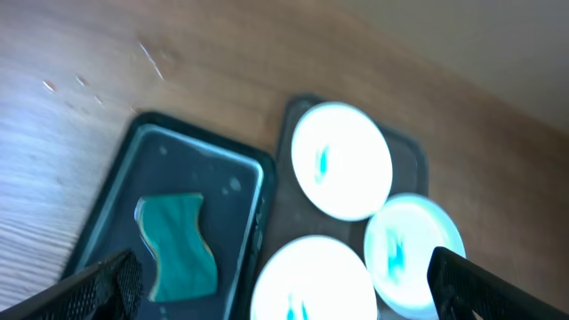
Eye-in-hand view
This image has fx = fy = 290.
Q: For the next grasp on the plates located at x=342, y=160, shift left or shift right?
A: right
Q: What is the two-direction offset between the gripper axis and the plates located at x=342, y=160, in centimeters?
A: right: 9.3 centimetres, down: 13.4 centimetres
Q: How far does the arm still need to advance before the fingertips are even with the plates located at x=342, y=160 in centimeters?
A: ~35.2 centimetres
